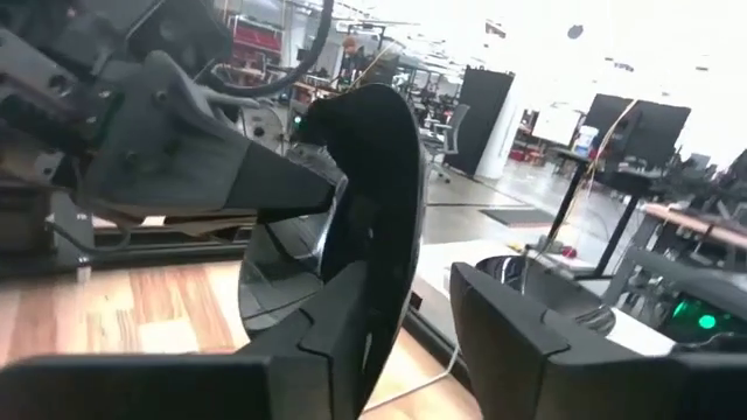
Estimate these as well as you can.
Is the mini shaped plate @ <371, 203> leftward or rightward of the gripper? Left.
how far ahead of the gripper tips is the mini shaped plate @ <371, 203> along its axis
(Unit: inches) Roughly 1.1 inches.
